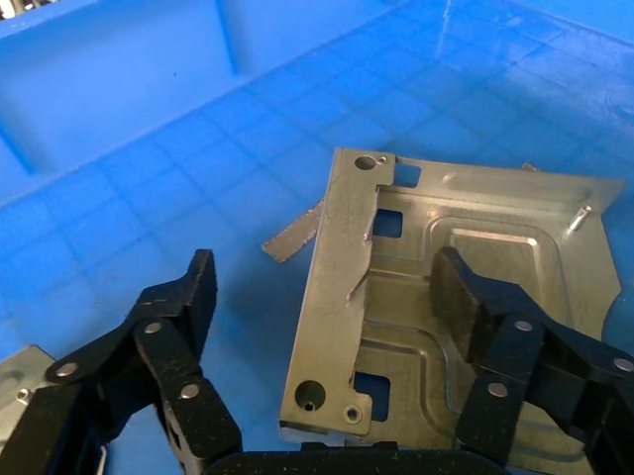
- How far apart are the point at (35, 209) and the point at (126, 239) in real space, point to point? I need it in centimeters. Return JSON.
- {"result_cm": 6.5}
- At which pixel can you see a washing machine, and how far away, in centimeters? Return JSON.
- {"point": null, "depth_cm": null}
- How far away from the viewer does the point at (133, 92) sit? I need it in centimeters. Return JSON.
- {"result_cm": 24.5}
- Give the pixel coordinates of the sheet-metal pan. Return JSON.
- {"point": [404, 302]}
